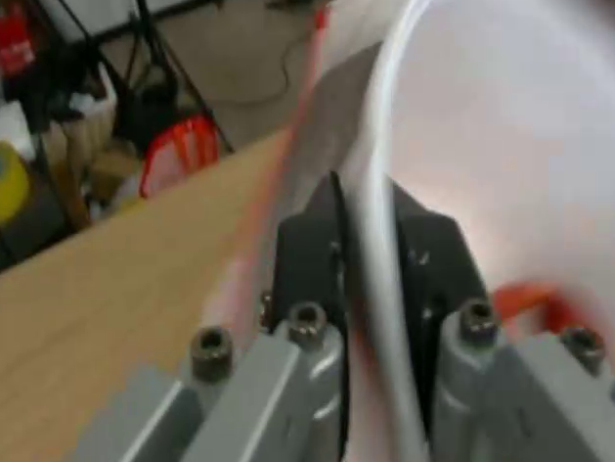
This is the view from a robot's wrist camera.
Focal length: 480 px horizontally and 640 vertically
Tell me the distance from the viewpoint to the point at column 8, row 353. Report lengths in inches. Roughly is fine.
Close to 19 inches.

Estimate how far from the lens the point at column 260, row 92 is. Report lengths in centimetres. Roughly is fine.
About 219 centimetres from the camera.

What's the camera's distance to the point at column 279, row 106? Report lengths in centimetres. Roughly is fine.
The camera is 212 centimetres from the point at column 279, row 106.

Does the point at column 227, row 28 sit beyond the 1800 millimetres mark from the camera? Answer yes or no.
Yes.

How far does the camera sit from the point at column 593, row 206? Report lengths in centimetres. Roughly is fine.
Around 21 centimetres.

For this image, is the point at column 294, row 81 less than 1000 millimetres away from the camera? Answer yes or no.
No.

